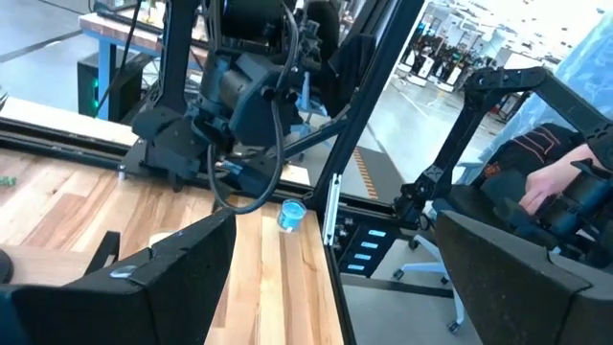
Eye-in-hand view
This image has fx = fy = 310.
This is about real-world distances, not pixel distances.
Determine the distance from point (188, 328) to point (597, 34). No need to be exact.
about 247 centimetres
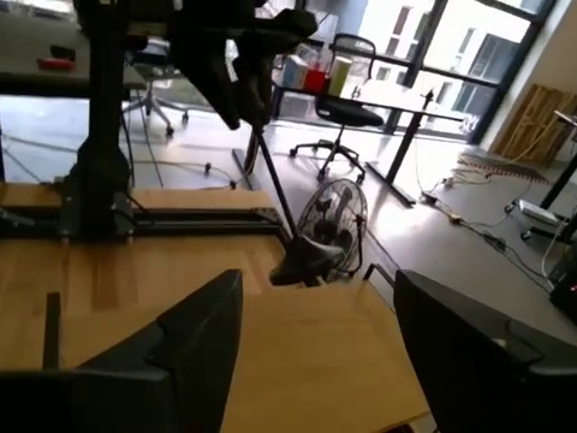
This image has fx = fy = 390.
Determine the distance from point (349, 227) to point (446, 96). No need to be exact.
about 363 centimetres
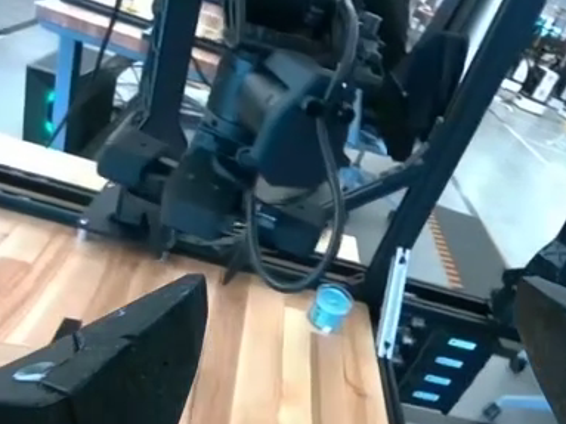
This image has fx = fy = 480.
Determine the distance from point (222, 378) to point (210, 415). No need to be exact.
about 5 centimetres
